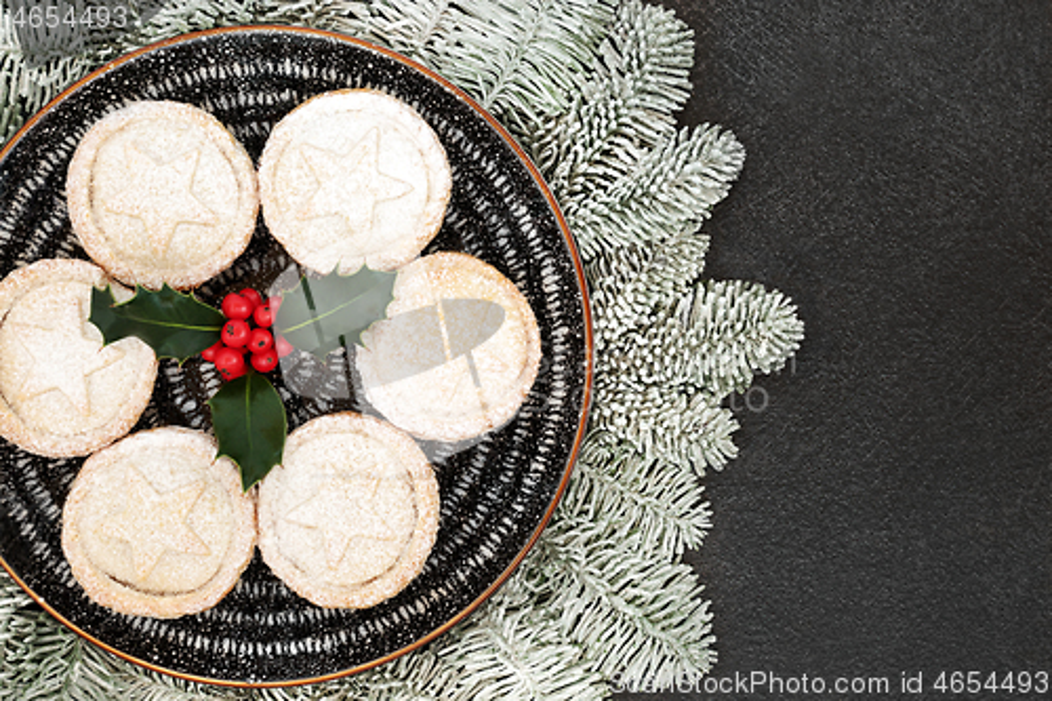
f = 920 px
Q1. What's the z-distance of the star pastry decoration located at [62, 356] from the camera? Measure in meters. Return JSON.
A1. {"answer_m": 0.345}

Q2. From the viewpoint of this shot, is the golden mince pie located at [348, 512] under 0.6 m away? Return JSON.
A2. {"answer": true}

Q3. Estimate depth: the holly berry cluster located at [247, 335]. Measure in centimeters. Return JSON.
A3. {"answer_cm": 33.8}

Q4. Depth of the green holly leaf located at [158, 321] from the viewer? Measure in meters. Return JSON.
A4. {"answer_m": 0.321}

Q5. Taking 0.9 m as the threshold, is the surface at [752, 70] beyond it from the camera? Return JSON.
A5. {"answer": false}

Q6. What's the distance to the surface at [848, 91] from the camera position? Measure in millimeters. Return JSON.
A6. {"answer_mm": 376}

